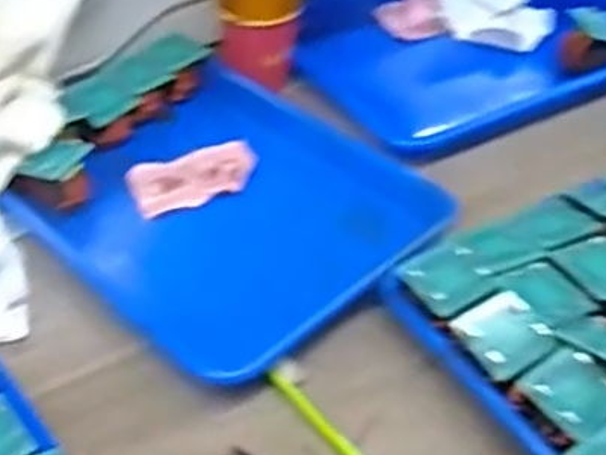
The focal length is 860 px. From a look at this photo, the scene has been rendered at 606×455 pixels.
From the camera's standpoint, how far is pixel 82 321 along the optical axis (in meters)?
0.598

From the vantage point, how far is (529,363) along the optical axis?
1.771 ft

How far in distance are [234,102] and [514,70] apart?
0.282m

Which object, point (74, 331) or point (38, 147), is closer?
point (74, 331)

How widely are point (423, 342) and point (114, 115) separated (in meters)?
0.320

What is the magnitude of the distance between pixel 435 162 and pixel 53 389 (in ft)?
1.277

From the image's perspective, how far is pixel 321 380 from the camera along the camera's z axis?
0.569m

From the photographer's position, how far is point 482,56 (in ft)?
2.946

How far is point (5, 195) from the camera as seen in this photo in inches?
25.81

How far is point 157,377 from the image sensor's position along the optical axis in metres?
0.574

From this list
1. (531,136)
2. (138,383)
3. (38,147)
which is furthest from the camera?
(531,136)

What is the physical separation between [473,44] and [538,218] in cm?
31.5

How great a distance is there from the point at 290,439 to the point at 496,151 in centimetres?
36.6

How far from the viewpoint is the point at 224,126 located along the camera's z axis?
759 mm

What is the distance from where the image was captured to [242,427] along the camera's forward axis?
541mm

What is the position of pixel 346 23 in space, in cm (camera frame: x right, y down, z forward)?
(3.8, -20.5, 91.3)

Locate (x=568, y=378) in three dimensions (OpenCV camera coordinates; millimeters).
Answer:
(151, 90, 534)

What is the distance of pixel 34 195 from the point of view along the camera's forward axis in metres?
0.662

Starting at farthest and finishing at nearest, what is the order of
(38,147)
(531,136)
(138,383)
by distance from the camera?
(531,136) > (38,147) > (138,383)

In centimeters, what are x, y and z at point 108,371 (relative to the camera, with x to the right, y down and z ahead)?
(-13.5, 9.9, 57.3)

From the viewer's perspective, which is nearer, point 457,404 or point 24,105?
point 457,404

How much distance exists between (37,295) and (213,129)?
0.774 ft
